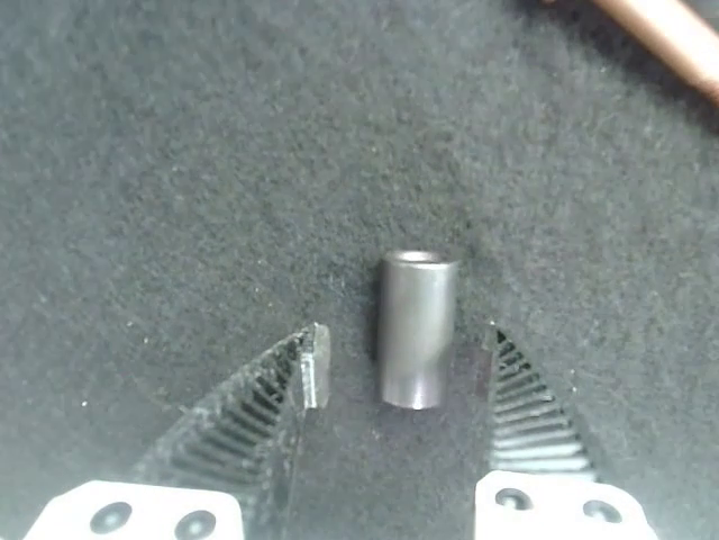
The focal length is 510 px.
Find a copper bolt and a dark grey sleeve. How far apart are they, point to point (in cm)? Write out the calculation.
Copper bolt: at (674, 27), depth ≈ 11.9 cm
Dark grey sleeve: at (416, 329), depth ≈ 12.8 cm
Gap in the image plane ≈ 9.3 cm
Depth gap = 12.8 - 11.9 = 0.9 cm
Distance = sqrt(gap in the image plane^2 + depth gap^2) = sqrt(9.3^2 + 0.9^2) = 9.3 cm
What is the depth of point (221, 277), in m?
0.15
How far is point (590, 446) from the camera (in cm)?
8.9
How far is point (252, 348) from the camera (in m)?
0.15
